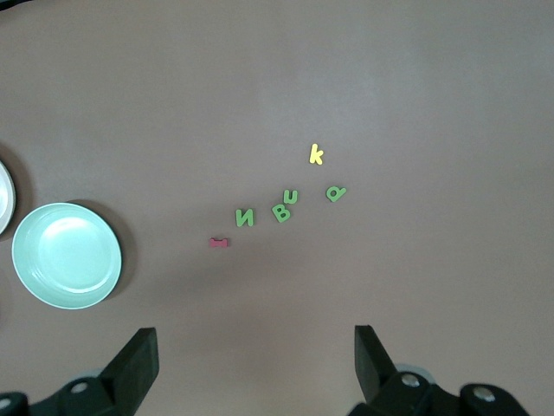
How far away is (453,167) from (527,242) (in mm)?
198

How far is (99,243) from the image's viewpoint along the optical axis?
2.013 feet

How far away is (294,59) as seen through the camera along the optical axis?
56.1cm

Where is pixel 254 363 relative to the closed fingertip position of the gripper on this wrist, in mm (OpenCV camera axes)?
(-37, 242, 490)

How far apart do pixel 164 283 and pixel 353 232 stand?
1.201 ft

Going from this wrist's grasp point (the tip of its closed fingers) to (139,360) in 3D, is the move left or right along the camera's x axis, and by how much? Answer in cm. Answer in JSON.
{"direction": "left", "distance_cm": 4.3}

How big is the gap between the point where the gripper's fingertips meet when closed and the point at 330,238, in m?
0.458

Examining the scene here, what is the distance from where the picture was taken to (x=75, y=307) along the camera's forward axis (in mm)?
611

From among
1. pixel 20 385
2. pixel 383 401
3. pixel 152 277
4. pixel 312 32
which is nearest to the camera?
pixel 383 401

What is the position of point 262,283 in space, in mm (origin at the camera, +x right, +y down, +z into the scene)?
(-30, 139, 626)

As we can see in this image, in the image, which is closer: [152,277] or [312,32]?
[312,32]

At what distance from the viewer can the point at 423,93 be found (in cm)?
56.5

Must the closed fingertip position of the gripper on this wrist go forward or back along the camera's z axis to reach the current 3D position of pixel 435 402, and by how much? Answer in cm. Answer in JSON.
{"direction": "back", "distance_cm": 6.5}

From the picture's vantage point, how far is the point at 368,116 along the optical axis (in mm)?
574

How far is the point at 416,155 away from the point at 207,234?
398 mm

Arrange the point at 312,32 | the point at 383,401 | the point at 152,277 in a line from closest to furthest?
the point at 383,401 → the point at 312,32 → the point at 152,277

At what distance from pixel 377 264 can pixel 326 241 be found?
0.105m

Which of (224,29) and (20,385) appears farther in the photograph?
(20,385)

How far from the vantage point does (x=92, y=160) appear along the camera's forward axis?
0.596 meters

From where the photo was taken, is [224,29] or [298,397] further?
[298,397]

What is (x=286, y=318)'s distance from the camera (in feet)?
2.089

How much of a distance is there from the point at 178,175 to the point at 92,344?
0.382 m

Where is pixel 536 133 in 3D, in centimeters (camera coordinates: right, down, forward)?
(44.4, -13.2, 57.2)

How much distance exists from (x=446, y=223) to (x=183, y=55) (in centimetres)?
54.6

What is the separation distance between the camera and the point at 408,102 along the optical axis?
22.39 inches

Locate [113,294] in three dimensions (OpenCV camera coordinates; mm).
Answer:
(-315, 162, 636)

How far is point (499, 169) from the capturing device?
1.913ft
